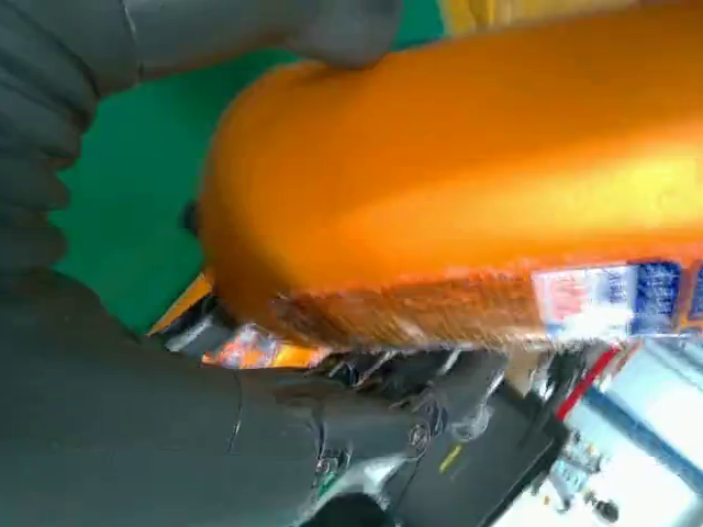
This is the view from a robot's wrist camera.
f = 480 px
Guess how far the surface at (516, 444) is from the lens.
A. 95 cm
B. 60 cm
A

Report the point-to-point distance between the surface at (420, 507) and the surface at (470, 463).
A. 8 cm
B. 14 cm
B

Measure the straight-line distance from the surface at (484, 433) to the surface at (436, 463).
A. 27 cm
B. 13 cm
B

Distance of the surface at (498, 490) from the lens?
A. 64 cm
B. 31 cm
C. 44 cm
D. 92 cm
D

Find the real distance, not the image one, between the surface at (516, 444) and the surface at (408, 471).
A. 26 cm
B. 55 cm
A

what depth is the surface at (420, 507) at
A. 62 cm
B. 38 cm
C. 100 cm
C

